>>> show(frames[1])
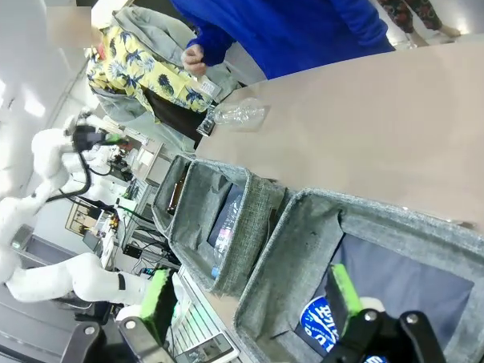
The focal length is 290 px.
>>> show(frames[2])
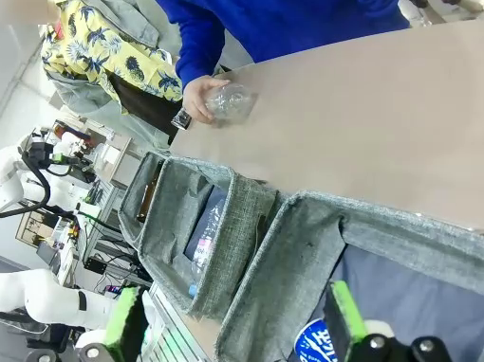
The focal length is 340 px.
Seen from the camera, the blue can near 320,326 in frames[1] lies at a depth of 29 cm.
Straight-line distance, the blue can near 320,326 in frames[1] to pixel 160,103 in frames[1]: 112 cm.
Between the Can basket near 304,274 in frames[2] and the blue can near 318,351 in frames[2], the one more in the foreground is the blue can.
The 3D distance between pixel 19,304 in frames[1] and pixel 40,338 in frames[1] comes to 58 cm.
